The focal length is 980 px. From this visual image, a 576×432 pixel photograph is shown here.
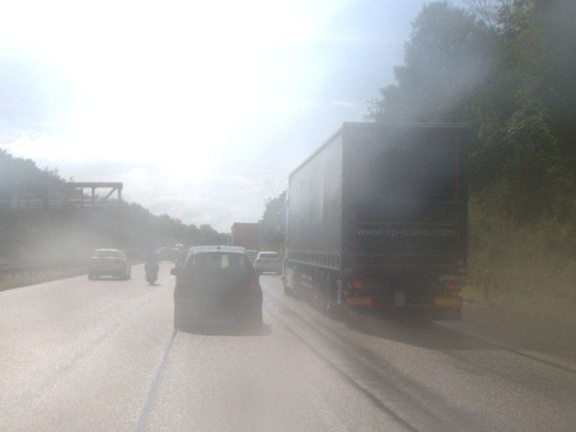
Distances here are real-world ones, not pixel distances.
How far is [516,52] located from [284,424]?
32.1 metres

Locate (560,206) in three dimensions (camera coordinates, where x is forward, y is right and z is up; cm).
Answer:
(4152, 1133, 36)

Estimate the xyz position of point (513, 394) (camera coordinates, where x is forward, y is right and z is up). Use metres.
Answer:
(10.49, 2.39, -1.81)

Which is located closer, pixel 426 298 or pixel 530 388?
pixel 530 388

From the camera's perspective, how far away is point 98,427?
814cm

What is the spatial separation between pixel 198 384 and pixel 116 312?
1237cm

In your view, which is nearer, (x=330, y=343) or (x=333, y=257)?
(x=330, y=343)

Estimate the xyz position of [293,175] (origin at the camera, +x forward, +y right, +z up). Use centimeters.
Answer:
(3273, 19, 127)

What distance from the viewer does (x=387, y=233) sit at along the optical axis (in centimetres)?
1951

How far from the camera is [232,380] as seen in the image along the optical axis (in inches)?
443

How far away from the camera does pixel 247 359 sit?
13751 mm

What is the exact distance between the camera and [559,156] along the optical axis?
144 ft

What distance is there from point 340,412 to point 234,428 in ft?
4.27

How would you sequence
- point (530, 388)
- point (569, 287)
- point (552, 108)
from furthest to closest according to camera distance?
point (552, 108) > point (569, 287) > point (530, 388)

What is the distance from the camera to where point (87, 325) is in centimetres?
1902

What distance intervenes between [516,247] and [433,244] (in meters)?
21.6

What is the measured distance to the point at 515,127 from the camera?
145ft

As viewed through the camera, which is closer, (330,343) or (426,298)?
(330,343)

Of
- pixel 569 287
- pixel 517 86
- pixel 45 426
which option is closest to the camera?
pixel 45 426

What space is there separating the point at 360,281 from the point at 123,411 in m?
11.0

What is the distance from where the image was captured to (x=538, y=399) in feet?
33.6

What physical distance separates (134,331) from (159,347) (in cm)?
289

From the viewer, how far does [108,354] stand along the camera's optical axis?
13826mm
